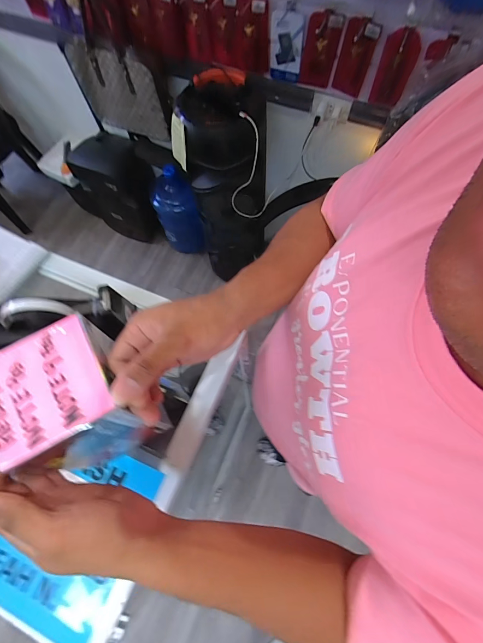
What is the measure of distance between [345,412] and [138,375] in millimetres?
164

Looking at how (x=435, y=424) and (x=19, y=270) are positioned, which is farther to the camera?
(x=19, y=270)

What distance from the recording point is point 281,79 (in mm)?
917

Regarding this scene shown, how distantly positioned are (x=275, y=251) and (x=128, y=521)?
0.984 feet

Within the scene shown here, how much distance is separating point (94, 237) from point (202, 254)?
24.50 inches

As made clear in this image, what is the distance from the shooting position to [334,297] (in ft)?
0.884

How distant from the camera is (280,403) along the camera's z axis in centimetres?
37.1

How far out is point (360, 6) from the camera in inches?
28.51

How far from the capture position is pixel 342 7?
0.732m

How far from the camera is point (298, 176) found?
1034 millimetres

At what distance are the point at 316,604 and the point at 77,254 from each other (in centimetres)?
188.4

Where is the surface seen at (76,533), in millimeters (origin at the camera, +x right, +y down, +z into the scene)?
(-116, 148, 216)

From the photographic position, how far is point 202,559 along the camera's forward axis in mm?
259

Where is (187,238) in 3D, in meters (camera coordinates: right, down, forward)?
(-0.280, -0.433, 1.606)

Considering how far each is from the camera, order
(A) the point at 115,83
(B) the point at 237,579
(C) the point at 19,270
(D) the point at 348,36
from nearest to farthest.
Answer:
1. (B) the point at 237,579
2. (C) the point at 19,270
3. (D) the point at 348,36
4. (A) the point at 115,83

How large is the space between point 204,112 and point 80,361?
2.936ft

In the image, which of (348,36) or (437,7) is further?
(348,36)

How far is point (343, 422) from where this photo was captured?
0.241 meters

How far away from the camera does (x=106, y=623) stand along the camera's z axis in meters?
0.337

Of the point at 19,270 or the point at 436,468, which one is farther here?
the point at 19,270

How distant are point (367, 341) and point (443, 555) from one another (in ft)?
0.441

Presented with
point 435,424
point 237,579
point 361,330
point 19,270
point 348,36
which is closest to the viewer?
point 435,424

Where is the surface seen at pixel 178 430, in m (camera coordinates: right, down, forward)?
(-0.083, 0.143, 0.405)
